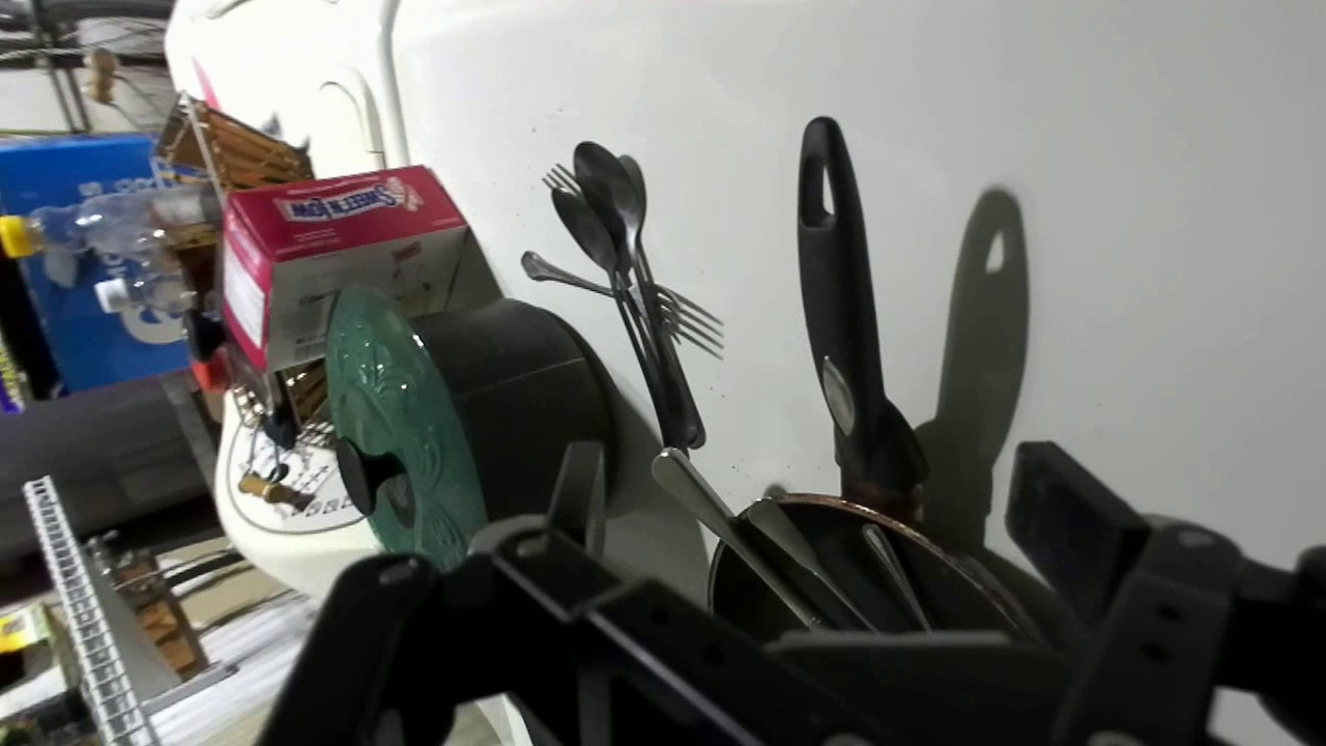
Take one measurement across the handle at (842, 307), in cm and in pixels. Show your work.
Physical size ≈ 14.6 cm
Opposite edges: (801, 144), (888, 489)
Size in pixels = √((888 − 801)² + (489 − 144)²) = 356 px
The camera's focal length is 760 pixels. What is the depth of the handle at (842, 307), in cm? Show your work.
Distance = focal length × physical size ÷ size in pixels = 760 × 14.6 ÷ 356 = 31.2 cm
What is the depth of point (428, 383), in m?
0.43
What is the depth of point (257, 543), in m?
0.81
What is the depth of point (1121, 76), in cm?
24.7
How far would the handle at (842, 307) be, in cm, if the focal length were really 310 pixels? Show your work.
Distance = focal length × physical size ÷ size in pixels = 310 × 14.6 ÷ 356 = 12.7 cm
